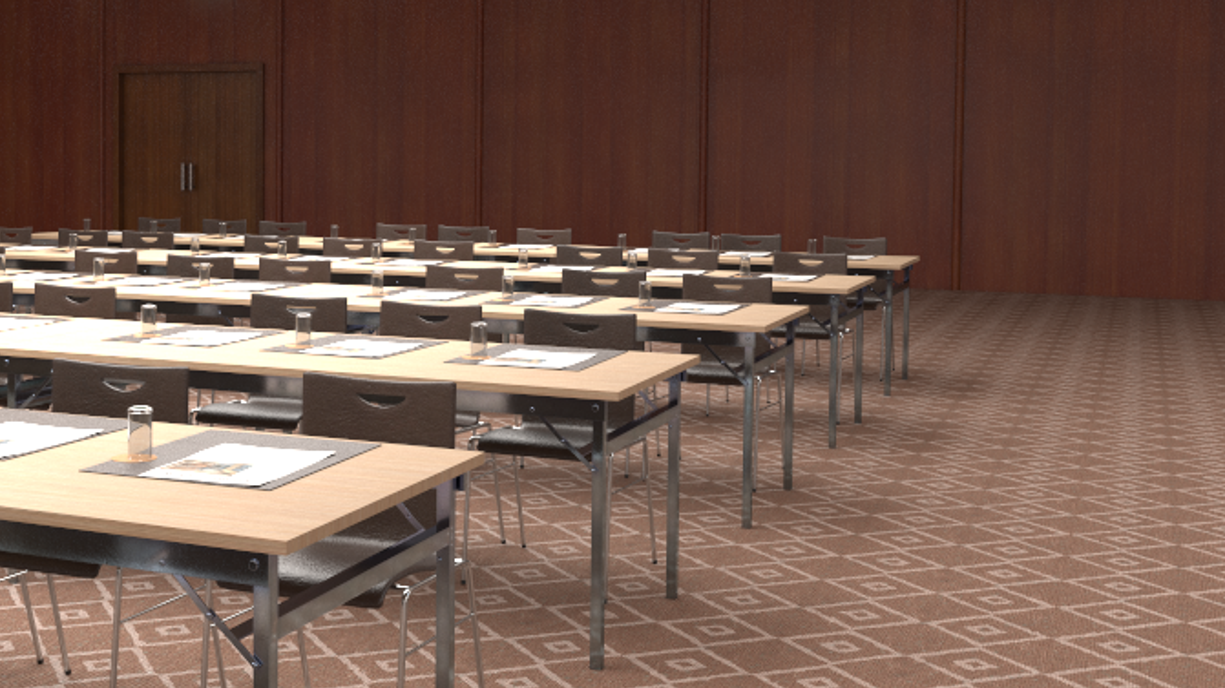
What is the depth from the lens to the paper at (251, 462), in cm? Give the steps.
Edges: (146, 476), (333, 452)
Actual span across the line of sight ≈ 41.2 cm
Span in pixels = √((333 − 146)² + (476 − 452)²) = 189 px
Focal length ≈ 1620 px
Depth = focal length × actual span ÷ span in pixels = 1620 × 41.2 ÷ 189 = 353.1 cm
